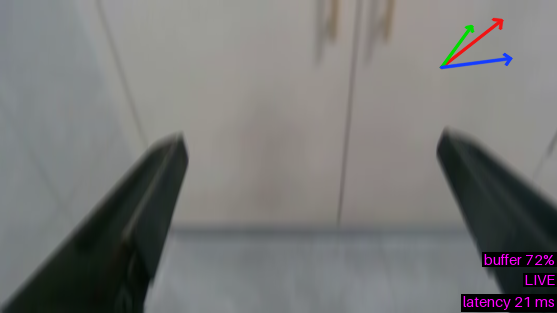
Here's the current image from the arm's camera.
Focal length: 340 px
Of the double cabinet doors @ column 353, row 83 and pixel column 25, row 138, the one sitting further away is the double cabinet doors @ column 353, row 83.
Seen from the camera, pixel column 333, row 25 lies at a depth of 51.9 cm.
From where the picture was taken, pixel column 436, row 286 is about 79.7 cm away.
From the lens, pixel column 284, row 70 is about 59.1 cm away.
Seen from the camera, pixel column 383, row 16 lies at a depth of 53.1 cm.
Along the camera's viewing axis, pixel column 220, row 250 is 89.5 cm out.
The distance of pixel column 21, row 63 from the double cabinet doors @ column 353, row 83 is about 49.3 cm.
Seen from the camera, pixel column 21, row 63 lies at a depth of 44.0 cm.
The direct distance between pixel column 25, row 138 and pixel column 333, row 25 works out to 45.9 cm.
